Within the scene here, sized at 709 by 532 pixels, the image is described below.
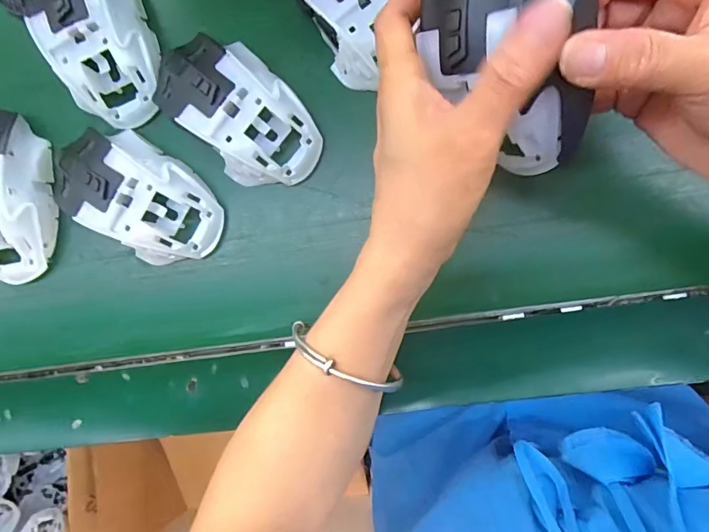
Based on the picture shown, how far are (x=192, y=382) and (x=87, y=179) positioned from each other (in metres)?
0.143

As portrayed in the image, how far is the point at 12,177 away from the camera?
11.56 inches

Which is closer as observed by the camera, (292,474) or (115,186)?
(292,474)

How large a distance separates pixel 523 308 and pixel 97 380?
0.286 m

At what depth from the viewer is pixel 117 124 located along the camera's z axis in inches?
12.03

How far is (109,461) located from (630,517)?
0.739m

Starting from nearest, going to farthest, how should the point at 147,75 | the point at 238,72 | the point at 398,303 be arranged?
the point at 398,303 → the point at 238,72 → the point at 147,75

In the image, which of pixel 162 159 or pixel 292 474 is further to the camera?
pixel 162 159

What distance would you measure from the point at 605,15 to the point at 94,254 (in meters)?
0.323

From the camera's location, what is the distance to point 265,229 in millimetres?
303

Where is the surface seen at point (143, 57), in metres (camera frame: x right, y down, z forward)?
(-0.135, -0.133, 0.293)

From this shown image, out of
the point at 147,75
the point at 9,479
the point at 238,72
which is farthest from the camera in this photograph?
the point at 9,479

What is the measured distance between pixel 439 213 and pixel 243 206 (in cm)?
16.1

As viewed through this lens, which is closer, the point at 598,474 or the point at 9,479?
the point at 598,474

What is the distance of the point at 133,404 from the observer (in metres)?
0.306

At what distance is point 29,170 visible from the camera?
302mm

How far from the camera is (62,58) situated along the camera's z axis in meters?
0.283

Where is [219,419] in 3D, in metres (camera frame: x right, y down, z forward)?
(-0.088, 0.101, 0.300)

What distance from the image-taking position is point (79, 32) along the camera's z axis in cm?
28.0

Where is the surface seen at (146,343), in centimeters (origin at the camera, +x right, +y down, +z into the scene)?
(-14.9, 5.5, 32.8)

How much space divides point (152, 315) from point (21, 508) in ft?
1.952

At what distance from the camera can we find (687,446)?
23.6cm

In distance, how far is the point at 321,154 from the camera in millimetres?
299
